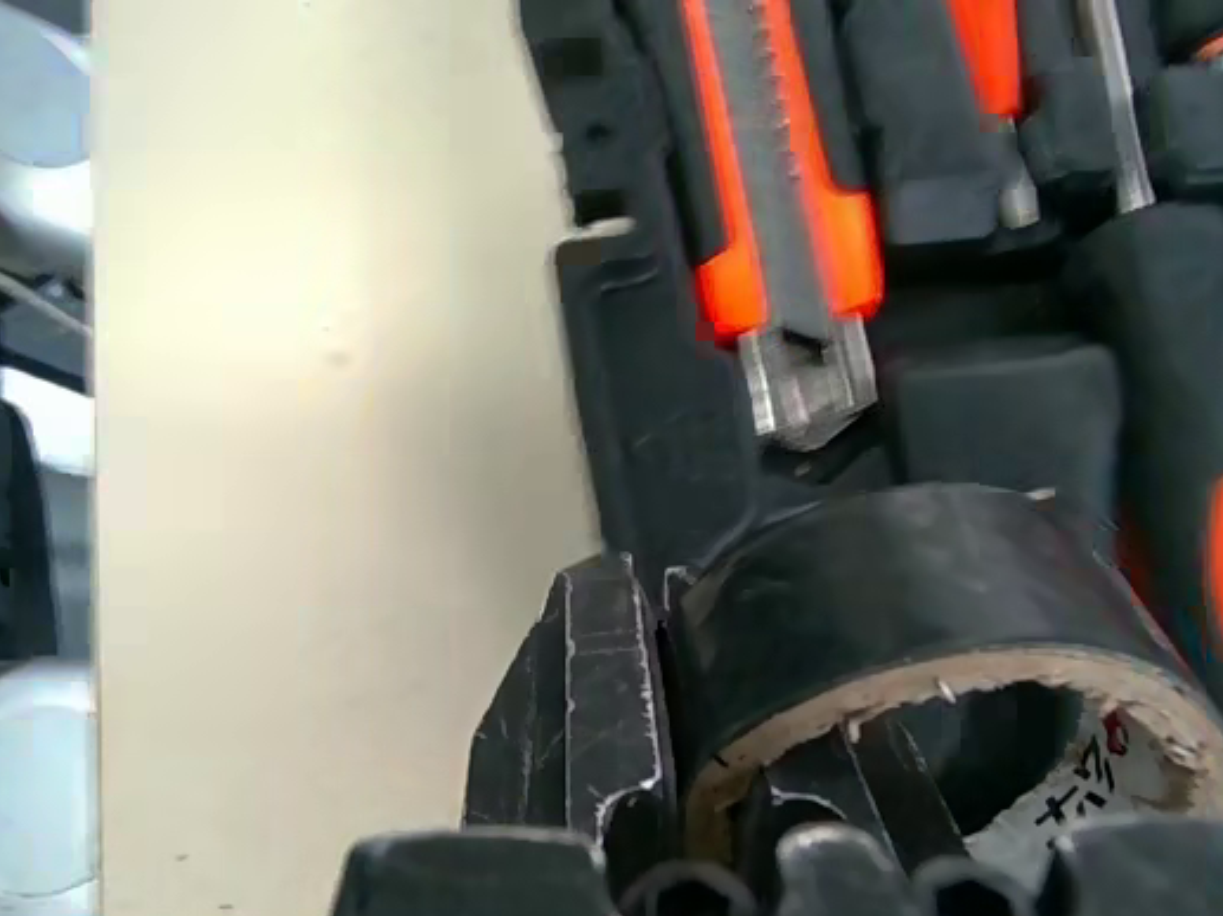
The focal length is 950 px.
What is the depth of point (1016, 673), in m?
0.07
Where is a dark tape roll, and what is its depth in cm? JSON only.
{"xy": [919, 592], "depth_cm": 7.0}
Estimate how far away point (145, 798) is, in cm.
15.8
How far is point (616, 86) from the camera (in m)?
0.15
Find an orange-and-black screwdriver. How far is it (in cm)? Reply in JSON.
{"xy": [777, 202], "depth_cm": 15.2}
